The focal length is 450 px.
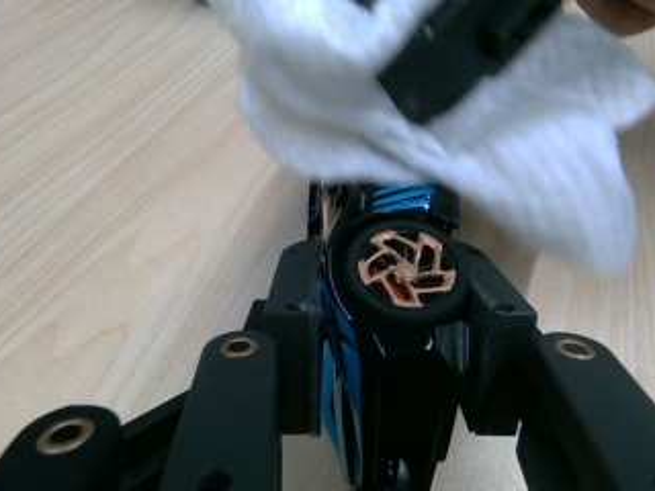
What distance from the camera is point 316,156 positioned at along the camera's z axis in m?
0.084

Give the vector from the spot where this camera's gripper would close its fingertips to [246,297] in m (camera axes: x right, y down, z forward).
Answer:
(-0.040, 0.010, 0.038)

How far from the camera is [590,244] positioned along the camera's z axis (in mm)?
87

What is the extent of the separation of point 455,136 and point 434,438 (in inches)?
2.38

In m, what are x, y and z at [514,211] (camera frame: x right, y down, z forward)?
(0.039, -0.007, 0.090)

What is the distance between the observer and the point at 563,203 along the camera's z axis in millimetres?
87

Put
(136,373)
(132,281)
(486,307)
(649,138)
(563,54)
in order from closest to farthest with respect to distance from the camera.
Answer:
(486,307) → (563,54) → (136,373) → (132,281) → (649,138)

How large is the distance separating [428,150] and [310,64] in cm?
3.2

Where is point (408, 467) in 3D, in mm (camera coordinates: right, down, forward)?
(14, 39, 78)

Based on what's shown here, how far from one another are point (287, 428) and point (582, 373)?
0.047 metres

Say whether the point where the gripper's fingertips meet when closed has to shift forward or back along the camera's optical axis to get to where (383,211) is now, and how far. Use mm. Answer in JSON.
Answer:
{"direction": "back", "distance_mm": 31}

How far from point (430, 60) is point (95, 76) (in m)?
0.212

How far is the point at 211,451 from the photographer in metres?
0.050

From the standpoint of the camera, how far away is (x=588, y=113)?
0.092 metres

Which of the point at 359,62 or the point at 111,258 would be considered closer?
the point at 359,62

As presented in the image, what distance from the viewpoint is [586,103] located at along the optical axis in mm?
94

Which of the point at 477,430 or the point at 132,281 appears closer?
the point at 477,430

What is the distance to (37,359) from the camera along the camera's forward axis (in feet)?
0.459

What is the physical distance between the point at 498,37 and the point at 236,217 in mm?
114

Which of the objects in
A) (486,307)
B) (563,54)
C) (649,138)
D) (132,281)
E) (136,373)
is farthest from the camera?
(649,138)

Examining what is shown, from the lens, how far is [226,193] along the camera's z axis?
7.12 inches

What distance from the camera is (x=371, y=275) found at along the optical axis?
3.04 inches

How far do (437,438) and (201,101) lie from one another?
0.640 feet

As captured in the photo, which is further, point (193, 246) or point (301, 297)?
point (193, 246)

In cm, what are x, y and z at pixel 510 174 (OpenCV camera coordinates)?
(3.8, -1.4, 9.0)

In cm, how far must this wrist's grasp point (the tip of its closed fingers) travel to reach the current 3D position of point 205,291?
6.8

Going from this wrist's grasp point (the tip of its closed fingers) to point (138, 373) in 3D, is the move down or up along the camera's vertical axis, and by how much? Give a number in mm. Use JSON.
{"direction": "down", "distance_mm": 31}
